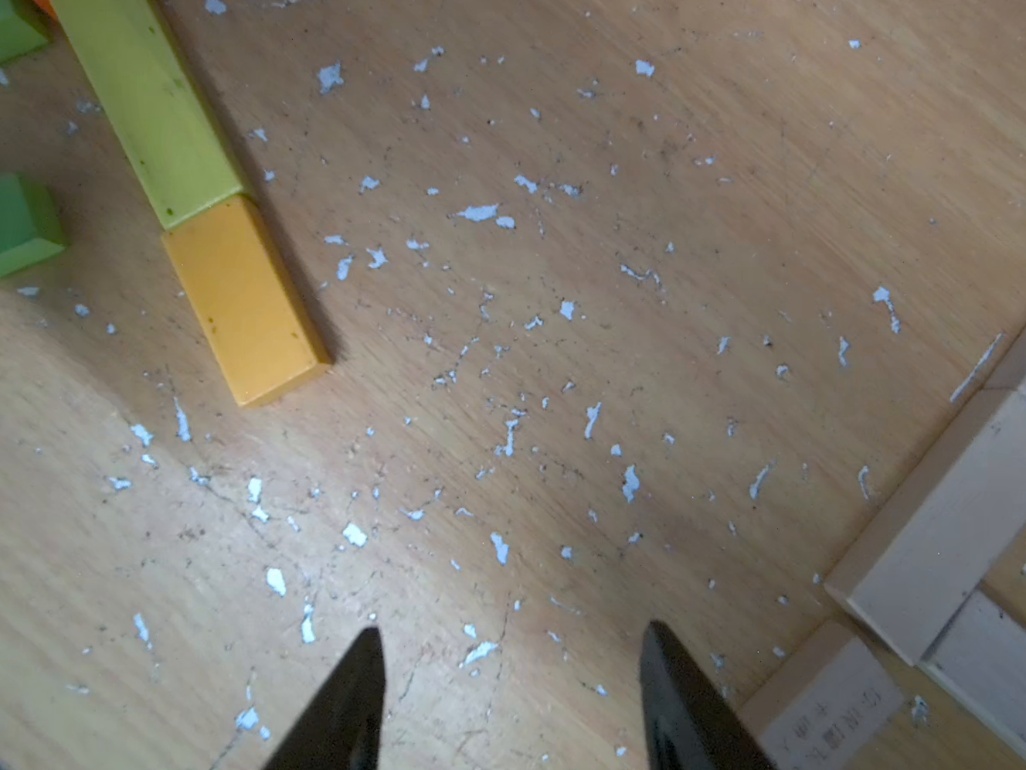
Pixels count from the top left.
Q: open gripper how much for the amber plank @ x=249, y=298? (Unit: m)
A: about 0.031 m
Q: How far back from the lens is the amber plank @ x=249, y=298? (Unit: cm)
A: about 16.8 cm
